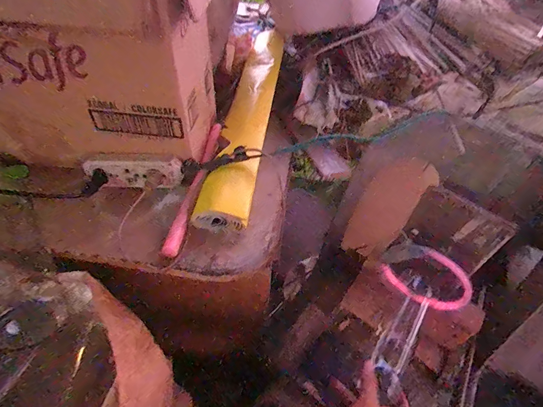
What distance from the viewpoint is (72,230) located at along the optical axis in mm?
516

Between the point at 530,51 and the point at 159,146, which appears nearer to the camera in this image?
the point at 159,146

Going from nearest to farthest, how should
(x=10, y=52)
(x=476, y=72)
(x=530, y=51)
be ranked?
(x=10, y=52) < (x=530, y=51) < (x=476, y=72)

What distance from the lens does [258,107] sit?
611mm

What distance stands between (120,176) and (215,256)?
0.628 feet

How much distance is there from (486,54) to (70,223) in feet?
2.71

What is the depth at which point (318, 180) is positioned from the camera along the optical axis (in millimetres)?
538

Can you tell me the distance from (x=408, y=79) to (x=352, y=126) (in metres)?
0.13

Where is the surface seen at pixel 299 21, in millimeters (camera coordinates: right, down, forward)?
(62, -400, 708)

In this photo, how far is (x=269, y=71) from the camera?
2.298 ft

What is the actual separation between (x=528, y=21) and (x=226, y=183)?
26.58 inches

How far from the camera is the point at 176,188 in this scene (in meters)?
0.48

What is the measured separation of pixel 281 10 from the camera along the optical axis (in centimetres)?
72.6

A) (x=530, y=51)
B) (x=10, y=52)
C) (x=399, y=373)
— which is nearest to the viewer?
(x=10, y=52)

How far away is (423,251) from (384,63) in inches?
13.93

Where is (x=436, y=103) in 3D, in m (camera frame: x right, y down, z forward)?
(0.317, -0.192, 0.619)

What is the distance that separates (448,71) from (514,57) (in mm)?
110

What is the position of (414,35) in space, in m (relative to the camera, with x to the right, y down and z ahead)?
(0.301, -0.353, 0.677)

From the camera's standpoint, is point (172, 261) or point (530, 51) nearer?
point (172, 261)

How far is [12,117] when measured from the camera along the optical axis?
45.3cm

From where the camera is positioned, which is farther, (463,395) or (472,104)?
(472,104)

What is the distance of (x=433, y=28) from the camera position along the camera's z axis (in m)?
0.69

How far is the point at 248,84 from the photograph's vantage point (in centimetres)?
65.5
